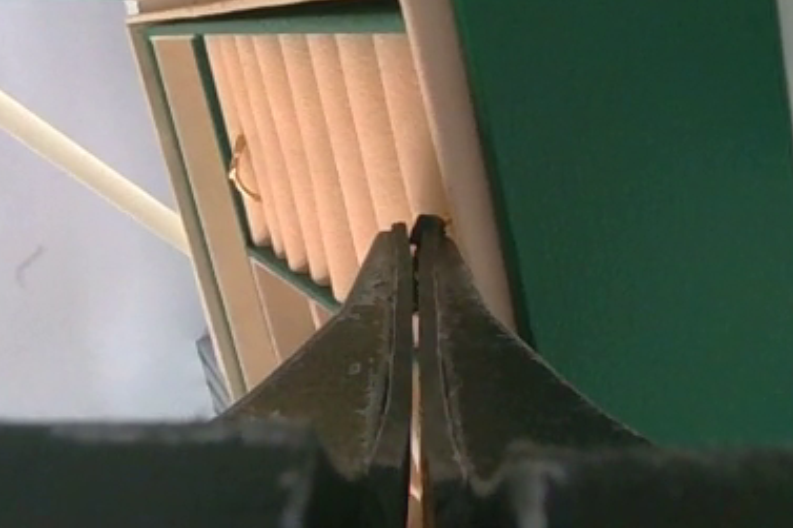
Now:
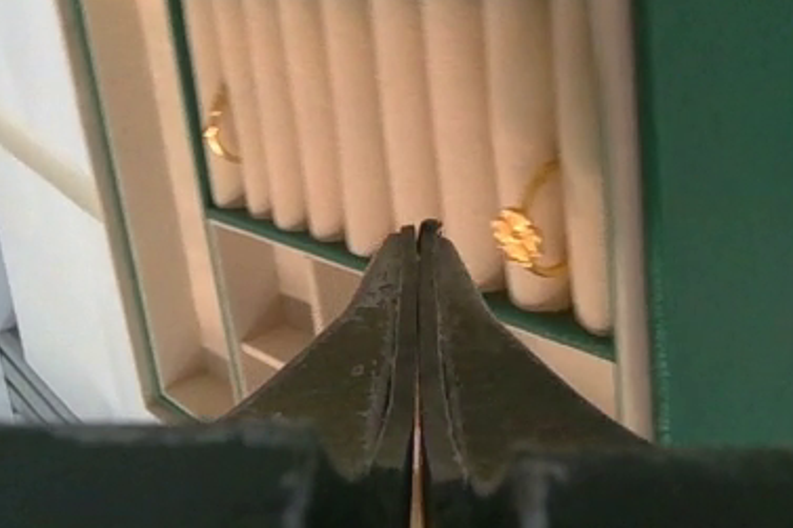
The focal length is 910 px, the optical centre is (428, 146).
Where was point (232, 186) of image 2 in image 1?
[260, 224]
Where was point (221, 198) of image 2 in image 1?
[256, 236]
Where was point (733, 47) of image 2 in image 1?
[624, 83]
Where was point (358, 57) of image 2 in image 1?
[310, 100]
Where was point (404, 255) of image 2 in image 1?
on the gripper
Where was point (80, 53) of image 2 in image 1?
[156, 94]
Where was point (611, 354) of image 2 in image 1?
hidden
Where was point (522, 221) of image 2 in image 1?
hidden
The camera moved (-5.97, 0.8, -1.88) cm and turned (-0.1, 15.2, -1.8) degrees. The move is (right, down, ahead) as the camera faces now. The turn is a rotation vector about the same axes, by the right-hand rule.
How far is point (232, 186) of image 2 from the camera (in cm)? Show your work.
Same point in image 1: (260, 224)
Lens distortion: small
With the camera's turn undone = (260, 224) rotated by (0.1, -15.2, 1.8) degrees = (-12, 220)
Disparity in x = -12 - 232 = -244 px
Pixels from centre = -12 - 428 = -440 px
Depth = (focal length · move right - pixels from centre · move ahead) / disparity = (910 · (-5.97) - (-440) · (-1.88)) / (-244) = (-5432.7 - 827.2) / (-244) = -6259.9 / (-244) = 25.7 cm
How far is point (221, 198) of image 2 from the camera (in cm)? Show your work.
Same point in image 1: (256, 236)
Lens distortion: small
With the camera's turn undone = (256, 236) rotated by (0.1, -15.2, 1.8) degrees = (-17, 233)
Disparity in x = -17 - 221 = -238 px
Pixels from centre = -17 - 428 = -445 px
Depth = (focal length · move right - pixels from centre · move ahead) / disparity = (910 · (-5.97) - (-445) · (-1.88)) / (-238) = (-5432.7 - 836.6) / (-238) = -6269.3 / (-238) = 26.3 cm
